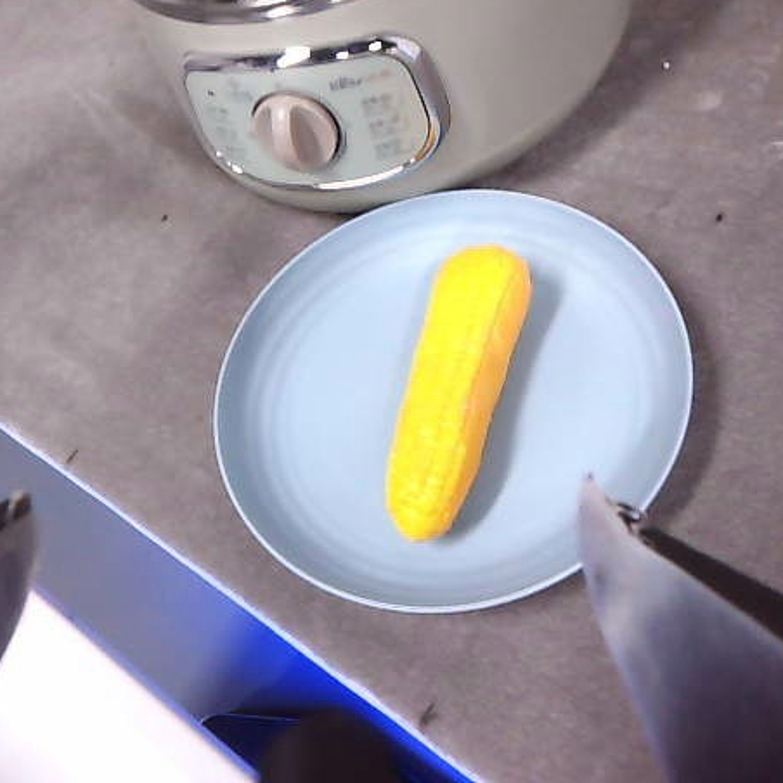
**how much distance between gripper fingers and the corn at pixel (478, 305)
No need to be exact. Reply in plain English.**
The corn is located 21 cm from the end effector's fingertips.

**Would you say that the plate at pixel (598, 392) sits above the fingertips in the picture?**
Yes.

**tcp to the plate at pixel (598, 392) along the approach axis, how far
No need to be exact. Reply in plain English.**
Looking down the gripper's axis, the fingertips are behind the plate by 18 cm.

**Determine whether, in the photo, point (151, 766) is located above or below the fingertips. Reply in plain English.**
In the photo, point (151, 766) is below the fingertips.

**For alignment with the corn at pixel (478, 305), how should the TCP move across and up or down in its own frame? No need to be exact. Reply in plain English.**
The sideways and vertical offset from the gripper's axis to the corn at pixel (478, 305) is 7 cm right and 2 cm down.

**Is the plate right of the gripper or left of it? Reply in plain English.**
Relative to the gripper, the plate is on the right.

